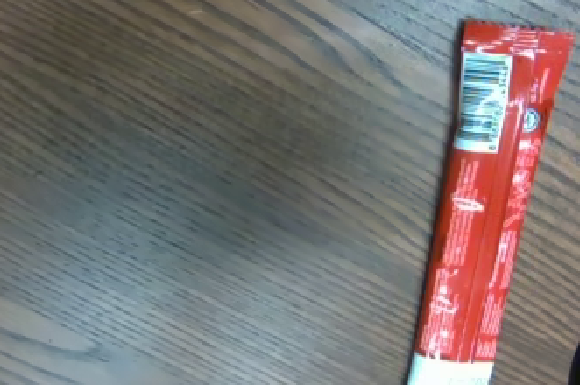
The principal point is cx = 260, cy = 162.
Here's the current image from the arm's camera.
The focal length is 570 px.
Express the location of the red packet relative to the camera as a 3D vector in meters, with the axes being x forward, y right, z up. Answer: (0.186, 0.084, 0.035)
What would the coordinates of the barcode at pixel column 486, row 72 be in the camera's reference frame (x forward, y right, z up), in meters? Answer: (0.188, 0.075, 0.030)
